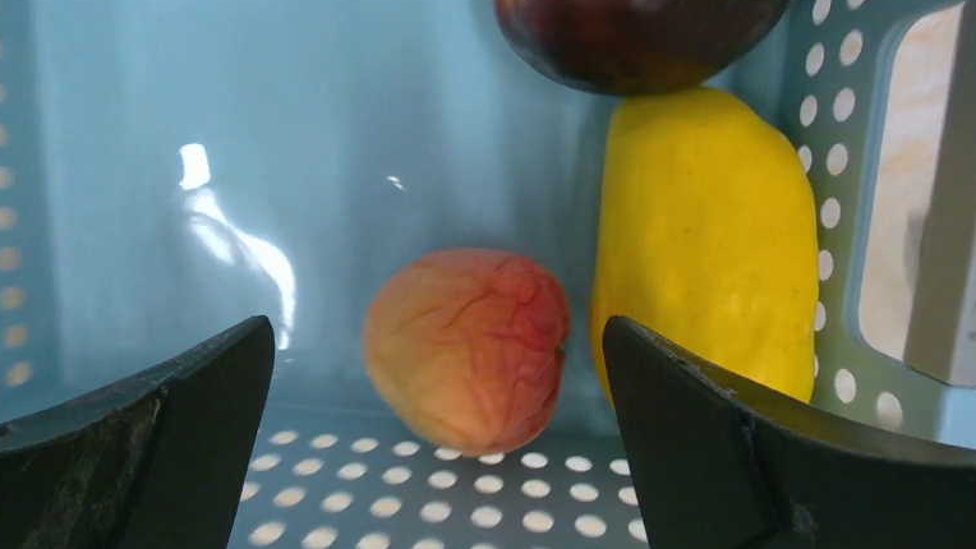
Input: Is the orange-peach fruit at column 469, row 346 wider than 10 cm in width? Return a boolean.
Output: False
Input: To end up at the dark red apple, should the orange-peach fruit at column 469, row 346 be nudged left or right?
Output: right
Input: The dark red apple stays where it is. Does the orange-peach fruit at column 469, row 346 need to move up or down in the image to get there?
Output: up
